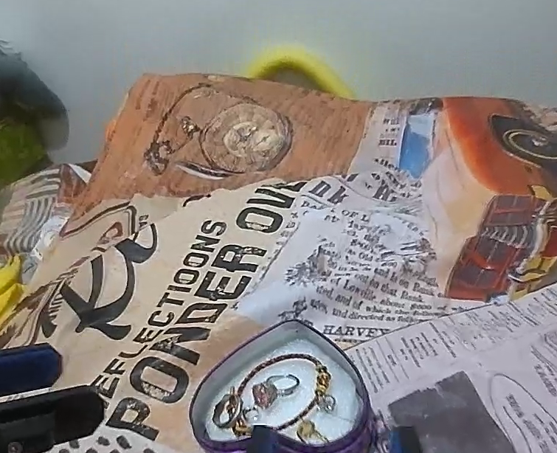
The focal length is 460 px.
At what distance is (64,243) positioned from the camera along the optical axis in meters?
0.61

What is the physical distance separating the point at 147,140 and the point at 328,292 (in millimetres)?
452

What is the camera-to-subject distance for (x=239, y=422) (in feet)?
0.77

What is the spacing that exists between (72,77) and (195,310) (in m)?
1.55

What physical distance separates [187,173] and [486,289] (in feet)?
1.31

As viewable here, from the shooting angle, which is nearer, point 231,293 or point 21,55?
point 231,293

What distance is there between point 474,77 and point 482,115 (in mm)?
747

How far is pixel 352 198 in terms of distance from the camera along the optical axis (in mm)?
465

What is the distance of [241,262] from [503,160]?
0.41m

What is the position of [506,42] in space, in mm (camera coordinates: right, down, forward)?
(656, -598, 1188)

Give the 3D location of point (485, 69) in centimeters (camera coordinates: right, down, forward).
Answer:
(60.9, -51.5, 125.4)

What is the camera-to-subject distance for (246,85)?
2.550 feet

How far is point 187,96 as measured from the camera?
2.255 ft

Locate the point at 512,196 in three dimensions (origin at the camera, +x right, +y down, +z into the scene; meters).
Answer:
(0.280, -0.047, 0.504)

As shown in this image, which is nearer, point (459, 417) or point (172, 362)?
point (459, 417)

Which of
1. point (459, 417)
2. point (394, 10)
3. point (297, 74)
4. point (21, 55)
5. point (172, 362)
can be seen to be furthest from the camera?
point (21, 55)

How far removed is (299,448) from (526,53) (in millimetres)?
1389

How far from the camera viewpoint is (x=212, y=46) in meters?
1.41

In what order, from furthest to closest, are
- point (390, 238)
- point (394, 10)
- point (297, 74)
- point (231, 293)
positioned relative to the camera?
point (297, 74) > point (394, 10) > point (390, 238) > point (231, 293)

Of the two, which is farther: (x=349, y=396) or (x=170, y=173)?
(x=170, y=173)

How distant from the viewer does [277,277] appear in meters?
0.35

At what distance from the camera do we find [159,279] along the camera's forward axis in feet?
1.25

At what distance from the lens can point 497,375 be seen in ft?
0.81
